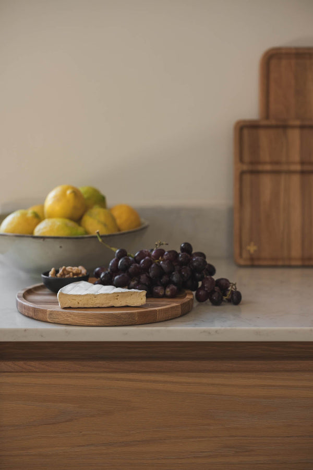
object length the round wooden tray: 25.9 cm.
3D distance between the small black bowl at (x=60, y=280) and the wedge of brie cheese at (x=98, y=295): 11.5 cm.
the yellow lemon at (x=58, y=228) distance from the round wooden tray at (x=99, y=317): 31.0 cm.
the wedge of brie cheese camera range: 108.2 cm.
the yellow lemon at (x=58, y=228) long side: 9.1 cm.
